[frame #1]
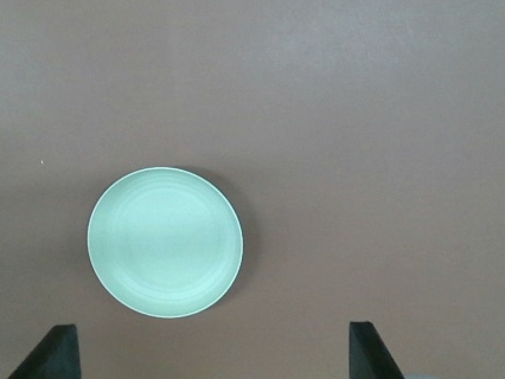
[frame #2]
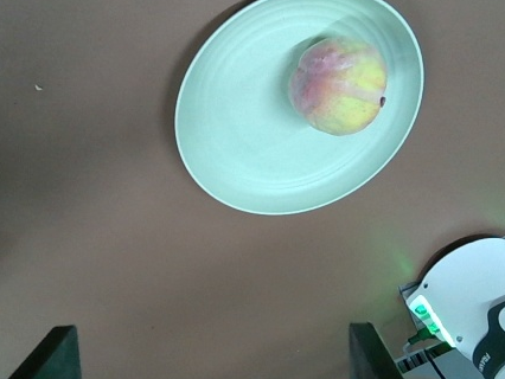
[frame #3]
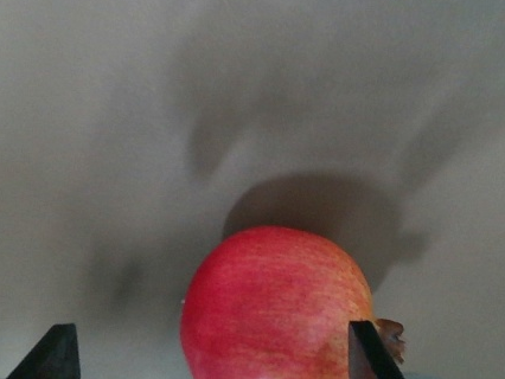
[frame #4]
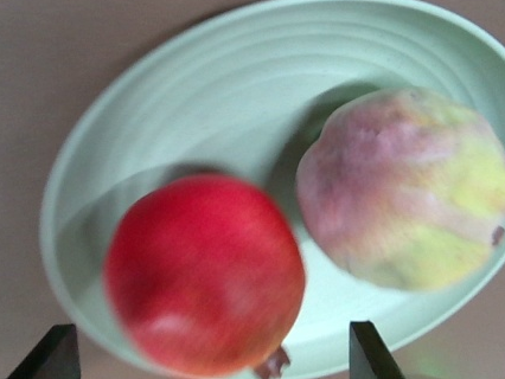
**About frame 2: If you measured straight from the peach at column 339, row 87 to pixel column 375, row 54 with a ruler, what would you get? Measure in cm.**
approx. 4.1 centimeters

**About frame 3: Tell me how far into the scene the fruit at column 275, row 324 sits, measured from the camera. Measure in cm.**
approx. 16.1 centimeters

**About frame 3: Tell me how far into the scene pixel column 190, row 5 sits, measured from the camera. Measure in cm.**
approx. 17.2 centimeters

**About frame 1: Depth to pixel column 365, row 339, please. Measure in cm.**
approx. 13.7 centimeters

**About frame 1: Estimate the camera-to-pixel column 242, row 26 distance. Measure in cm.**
approx. 61.6 centimeters

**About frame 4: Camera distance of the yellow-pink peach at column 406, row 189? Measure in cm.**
approx. 14.8 centimeters

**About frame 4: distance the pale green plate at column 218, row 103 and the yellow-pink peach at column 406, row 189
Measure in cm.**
approx. 8.0 centimeters

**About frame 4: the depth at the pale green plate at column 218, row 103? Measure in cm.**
approx. 18.3 centimeters

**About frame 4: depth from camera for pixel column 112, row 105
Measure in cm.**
approx. 16.6 centimeters

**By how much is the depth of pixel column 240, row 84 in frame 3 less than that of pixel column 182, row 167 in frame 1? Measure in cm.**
47.5 centimeters

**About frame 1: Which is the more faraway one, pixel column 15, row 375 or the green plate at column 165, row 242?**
the green plate at column 165, row 242

